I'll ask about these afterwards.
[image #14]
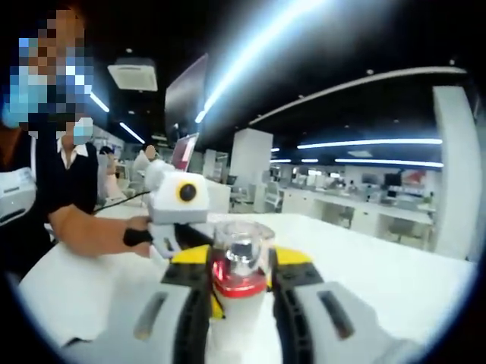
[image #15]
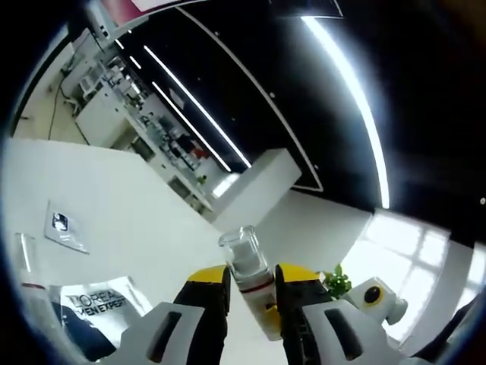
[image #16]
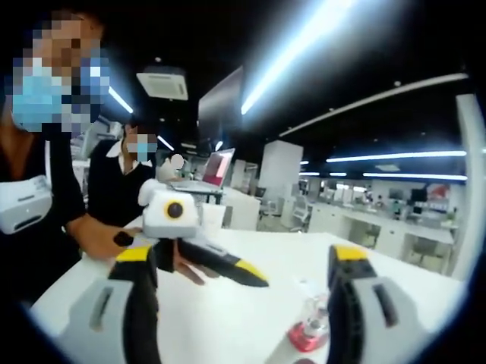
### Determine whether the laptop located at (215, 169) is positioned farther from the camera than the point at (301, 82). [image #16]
no

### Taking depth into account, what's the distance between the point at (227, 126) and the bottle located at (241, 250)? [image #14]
Around 5.82 m.

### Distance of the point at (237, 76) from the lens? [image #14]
The camera is 2.54 m from the point at (237, 76).

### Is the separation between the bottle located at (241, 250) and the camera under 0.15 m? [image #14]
yes

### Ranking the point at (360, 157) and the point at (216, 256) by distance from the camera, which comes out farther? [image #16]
Farther: the point at (360, 157)

